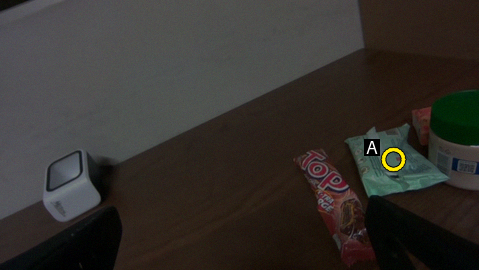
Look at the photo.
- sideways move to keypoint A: right: 16.9 centimeters
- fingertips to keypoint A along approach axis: 15.7 centimeters
